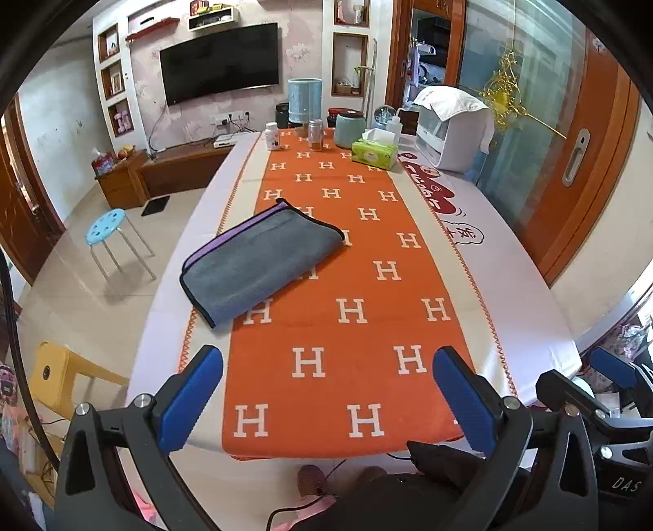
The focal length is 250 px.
Seen from the camera, the green tissue box near 375,153 lies at a depth of 70.6cm.
The estimated depth of the grey towel near 260,261 from the camera is 45.1cm.
The range from the camera to the surface at 490,137 is 60.9cm.
In this image, the depth of the white bottle near 272,137 is roughly 78.1cm.
The estimated depth of the white appliance near 456,134 from the camera is 64.1cm.
Weighing the teal canister near 349,130 against the orange H-patterned runner near 358,334 for camera distance, the nearer is the orange H-patterned runner.
Out of the surface at 378,138 and the surface at 233,370, closest to the camera is the surface at 233,370.
The surface at 467,352 appears at a camera distance of 34.8cm.
